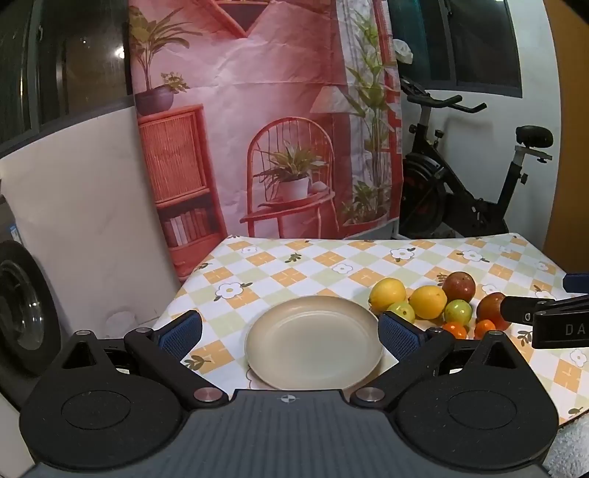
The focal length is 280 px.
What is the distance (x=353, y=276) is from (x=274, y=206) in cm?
59.4

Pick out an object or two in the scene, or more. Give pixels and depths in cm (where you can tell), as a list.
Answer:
- exercise bike (460, 184): 120.5 cm
- beige plate (313, 342): 39.5 cm
- washing machine (22, 305)
- printed backdrop (258, 129): 91.3 cm

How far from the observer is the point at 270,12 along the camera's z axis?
0.744 m

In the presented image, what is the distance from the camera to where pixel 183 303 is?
1.684 ft

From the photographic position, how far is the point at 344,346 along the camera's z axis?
378mm

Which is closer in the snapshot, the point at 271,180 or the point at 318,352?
the point at 318,352

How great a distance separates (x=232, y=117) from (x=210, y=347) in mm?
749

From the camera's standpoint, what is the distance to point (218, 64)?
745 millimetres

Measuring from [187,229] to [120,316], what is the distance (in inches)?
25.54

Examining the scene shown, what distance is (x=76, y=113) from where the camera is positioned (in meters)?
0.791

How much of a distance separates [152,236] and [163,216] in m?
0.338

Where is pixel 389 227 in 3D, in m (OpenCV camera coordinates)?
(0.570, -0.123, 1.493)

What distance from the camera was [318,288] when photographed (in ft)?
1.724

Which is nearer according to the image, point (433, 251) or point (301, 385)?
point (301, 385)

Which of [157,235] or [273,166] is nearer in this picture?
[273,166]

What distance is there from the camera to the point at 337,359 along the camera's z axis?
359mm

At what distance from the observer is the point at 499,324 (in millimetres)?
321

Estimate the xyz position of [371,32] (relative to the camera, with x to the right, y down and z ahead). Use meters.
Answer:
(0.407, -1.062, 0.992)
